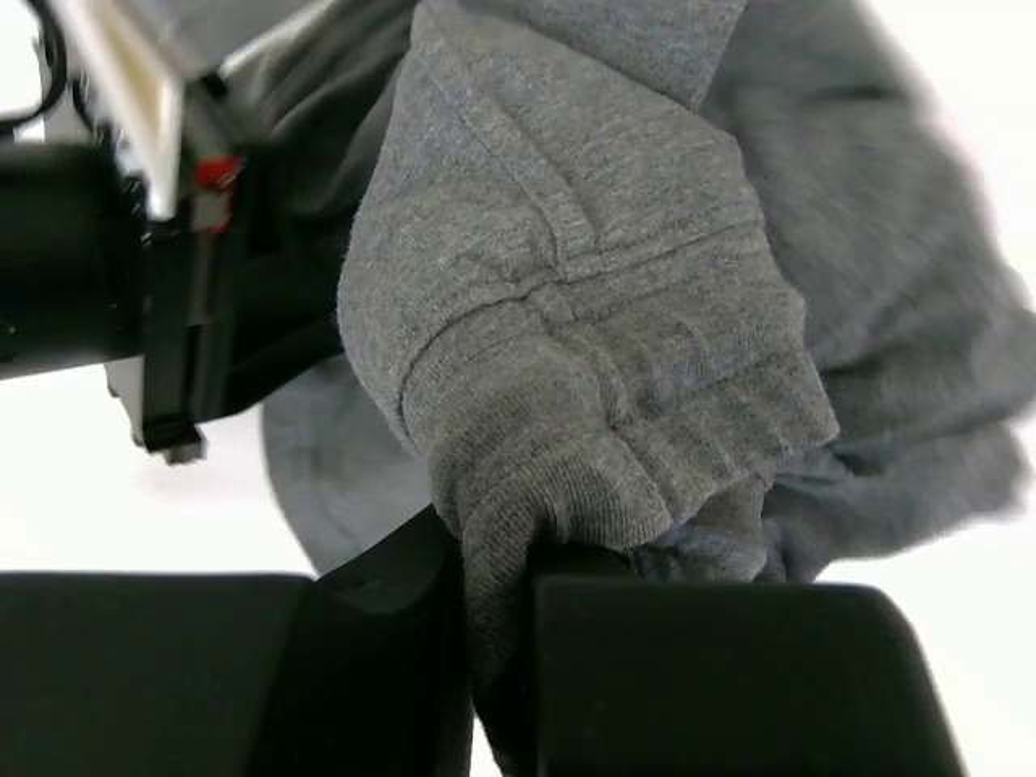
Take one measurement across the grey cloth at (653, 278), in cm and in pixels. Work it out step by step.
Physical span: about 28.9 cm
Opposite edges: (266, 418), (962, 167)
Span in the image = sqrt((962 - 266)^2 + (418 - 167)^2) = 740 px
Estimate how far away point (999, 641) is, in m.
0.293
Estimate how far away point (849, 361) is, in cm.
23.3
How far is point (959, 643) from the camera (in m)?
0.295
